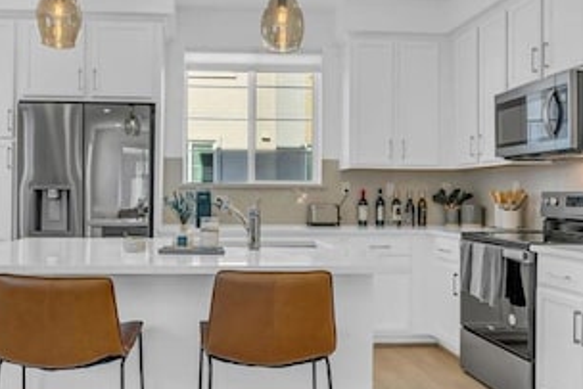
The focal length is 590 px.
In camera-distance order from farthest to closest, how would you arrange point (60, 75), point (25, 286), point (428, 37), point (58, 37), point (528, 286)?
point (428, 37) > point (60, 75) > point (528, 286) > point (58, 37) > point (25, 286)

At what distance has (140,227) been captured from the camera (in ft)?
13.8

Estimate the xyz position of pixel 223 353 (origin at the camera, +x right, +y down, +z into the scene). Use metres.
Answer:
(-0.23, 0.53, 1.96)

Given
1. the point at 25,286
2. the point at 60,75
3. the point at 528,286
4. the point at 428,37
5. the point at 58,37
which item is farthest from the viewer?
the point at 428,37

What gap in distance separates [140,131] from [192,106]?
1025 mm

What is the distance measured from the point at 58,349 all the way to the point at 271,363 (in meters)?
0.69

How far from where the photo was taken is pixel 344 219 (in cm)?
530

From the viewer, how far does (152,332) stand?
237 cm

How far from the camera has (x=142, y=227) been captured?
4.20 m

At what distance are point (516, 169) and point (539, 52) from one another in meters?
1.15

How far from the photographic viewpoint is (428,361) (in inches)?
173

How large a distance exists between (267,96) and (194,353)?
333cm

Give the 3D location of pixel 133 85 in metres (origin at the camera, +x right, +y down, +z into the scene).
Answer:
(-1.21, -0.83, 4.36)

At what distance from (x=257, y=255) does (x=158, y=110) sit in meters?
2.24

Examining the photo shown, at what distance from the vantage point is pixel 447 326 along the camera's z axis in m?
4.50

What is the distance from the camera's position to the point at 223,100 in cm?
525

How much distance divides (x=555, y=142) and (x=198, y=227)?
2.12 metres

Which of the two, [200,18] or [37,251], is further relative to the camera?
[200,18]

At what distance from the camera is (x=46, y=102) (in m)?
4.18

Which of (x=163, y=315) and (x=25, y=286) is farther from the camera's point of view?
(x=163, y=315)

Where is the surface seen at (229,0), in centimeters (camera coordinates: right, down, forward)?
(-54, -162, 488)

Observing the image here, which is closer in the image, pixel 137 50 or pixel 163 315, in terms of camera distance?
pixel 163 315

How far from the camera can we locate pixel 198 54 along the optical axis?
16.8ft
